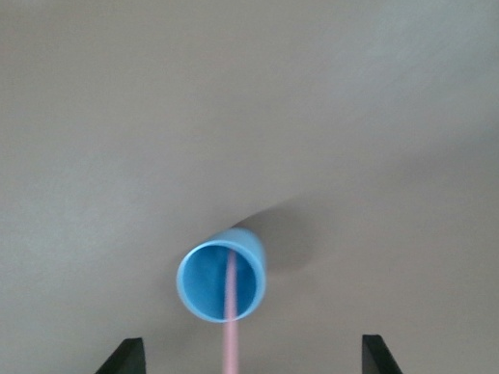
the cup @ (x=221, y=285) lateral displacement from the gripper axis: 51 millimetres left
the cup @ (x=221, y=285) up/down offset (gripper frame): 57 millimetres down
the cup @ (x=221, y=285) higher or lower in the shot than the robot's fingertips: higher
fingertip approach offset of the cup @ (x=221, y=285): 250 millimetres
